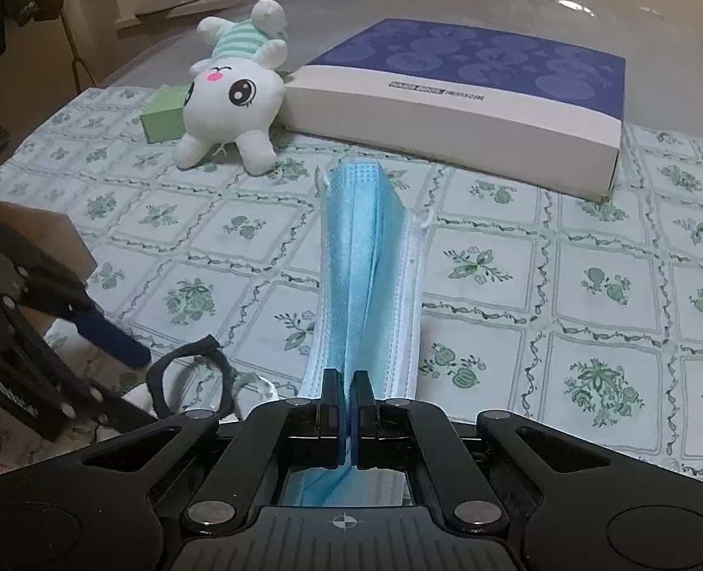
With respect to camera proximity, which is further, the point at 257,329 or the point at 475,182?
the point at 475,182

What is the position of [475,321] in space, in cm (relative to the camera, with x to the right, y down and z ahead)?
(8.3, 2.5, 29.7)

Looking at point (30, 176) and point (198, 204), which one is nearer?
point (198, 204)

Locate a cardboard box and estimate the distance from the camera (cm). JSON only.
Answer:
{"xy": [34, 228], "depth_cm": 35.9}

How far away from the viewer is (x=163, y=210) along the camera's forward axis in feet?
1.416

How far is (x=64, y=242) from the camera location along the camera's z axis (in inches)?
13.42

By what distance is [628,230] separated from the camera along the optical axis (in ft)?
1.081

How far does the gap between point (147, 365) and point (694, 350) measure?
38.0 cm

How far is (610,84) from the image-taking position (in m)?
0.400

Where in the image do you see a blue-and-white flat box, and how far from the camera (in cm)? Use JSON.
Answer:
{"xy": [460, 95], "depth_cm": 39.2}

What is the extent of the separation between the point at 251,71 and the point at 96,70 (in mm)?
1494

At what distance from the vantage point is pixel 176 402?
28.3 cm

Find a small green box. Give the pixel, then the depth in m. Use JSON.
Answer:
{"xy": [165, 112], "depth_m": 0.510}

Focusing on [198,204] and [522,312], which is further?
[198,204]

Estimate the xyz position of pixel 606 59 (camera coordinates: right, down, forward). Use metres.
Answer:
(0.320, -0.279, 0.453)

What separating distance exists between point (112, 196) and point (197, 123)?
136mm

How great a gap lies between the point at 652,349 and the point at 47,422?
353mm

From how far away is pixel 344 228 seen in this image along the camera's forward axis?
167 mm

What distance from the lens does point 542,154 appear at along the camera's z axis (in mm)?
358

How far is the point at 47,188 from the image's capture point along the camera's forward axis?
0.501 meters

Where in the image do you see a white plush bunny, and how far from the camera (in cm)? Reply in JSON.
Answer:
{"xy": [235, 95], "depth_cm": 41.7}
